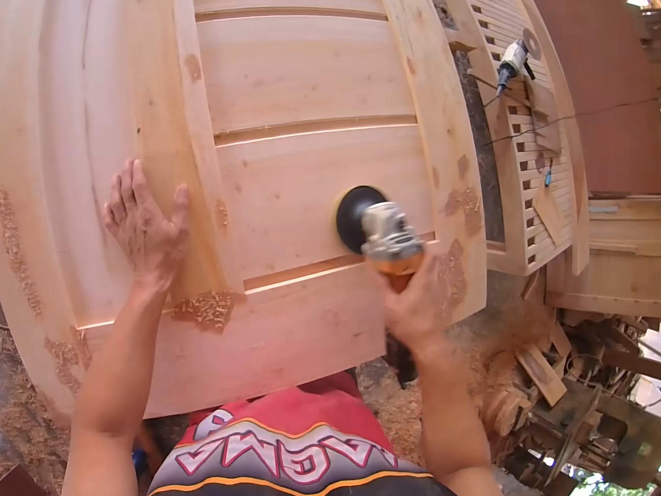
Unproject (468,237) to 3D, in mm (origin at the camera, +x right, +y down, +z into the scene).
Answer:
(279, -20, 590)

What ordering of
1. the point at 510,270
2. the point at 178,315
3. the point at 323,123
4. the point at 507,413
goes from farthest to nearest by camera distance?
the point at 507,413, the point at 510,270, the point at 323,123, the point at 178,315

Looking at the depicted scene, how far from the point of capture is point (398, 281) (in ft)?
1.369

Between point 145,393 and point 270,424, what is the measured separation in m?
0.167

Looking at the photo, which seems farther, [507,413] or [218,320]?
[507,413]

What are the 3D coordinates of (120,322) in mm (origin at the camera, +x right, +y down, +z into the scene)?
(-245, 92, 305)

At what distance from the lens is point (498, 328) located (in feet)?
6.801

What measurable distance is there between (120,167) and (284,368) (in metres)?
0.386

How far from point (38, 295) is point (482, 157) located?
227.5 cm

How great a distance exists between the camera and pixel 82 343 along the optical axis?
0.345 metres

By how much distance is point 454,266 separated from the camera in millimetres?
585

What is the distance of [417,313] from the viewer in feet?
1.266

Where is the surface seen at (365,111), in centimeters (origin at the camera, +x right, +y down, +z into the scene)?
(6.5, -22.5, 48.8)

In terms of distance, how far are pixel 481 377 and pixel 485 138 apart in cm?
163.4

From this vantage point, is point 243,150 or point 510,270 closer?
point 243,150

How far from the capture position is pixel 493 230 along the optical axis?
6.852 ft

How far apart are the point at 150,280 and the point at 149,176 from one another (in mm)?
142

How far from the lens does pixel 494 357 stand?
2080 mm

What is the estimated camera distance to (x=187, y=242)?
38.4 cm

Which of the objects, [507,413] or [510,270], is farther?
[507,413]

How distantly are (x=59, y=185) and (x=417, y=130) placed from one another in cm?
59.4

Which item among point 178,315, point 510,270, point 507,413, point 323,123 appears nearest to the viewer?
point 178,315

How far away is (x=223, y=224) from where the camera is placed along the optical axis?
41.0 centimetres
